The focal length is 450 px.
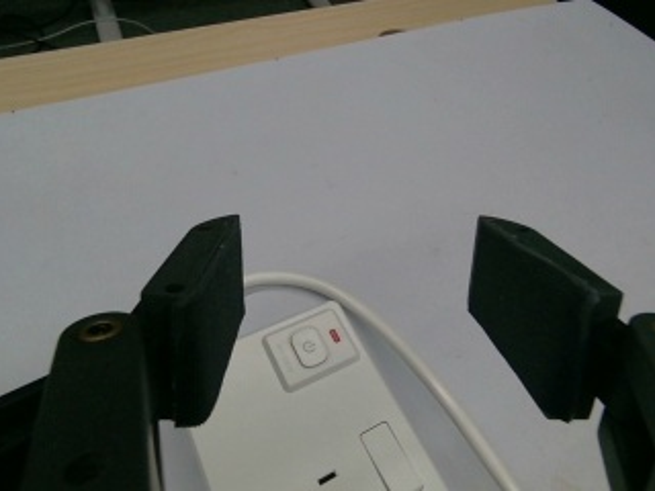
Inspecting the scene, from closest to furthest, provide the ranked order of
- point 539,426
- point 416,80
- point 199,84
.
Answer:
point 539,426 < point 199,84 < point 416,80

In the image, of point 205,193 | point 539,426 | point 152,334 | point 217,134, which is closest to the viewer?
point 152,334

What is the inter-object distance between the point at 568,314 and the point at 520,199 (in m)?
0.257

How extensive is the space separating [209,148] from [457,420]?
0.231 meters

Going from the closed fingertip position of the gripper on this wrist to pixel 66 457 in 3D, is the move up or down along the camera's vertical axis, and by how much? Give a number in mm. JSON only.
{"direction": "down", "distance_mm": 16}

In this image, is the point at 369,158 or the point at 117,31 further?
the point at 117,31

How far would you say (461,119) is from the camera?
14.09 inches

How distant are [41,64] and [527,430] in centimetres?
44.6

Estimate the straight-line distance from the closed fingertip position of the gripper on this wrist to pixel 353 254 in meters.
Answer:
0.157

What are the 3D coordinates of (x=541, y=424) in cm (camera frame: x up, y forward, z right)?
(-9.1, 22.3, 10.8)

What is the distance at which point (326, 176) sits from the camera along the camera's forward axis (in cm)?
30.6

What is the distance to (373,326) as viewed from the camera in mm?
232

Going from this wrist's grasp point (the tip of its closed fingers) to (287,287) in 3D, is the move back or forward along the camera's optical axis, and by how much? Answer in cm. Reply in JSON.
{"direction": "forward", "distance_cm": 13.9}

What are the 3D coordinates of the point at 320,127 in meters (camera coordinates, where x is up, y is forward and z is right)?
(0.088, 0.333, -0.005)

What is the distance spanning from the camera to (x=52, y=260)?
24.7cm

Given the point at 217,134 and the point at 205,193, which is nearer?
the point at 205,193

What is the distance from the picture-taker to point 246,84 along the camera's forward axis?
0.353 metres

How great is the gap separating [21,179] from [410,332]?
0.255 metres

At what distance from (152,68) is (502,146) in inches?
11.84

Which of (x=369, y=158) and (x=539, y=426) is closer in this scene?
(x=539, y=426)

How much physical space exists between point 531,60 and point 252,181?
0.306m

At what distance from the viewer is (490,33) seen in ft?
1.449

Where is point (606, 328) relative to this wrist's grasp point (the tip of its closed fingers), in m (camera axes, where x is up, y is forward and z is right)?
(-0.006, -0.039, 0.038)

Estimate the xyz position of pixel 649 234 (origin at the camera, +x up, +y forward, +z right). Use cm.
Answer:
(0.8, 30.8, 22.5)

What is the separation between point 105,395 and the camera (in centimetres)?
5.8

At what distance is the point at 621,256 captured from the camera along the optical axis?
0.962 ft

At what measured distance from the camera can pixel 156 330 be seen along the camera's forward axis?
7.4 centimetres
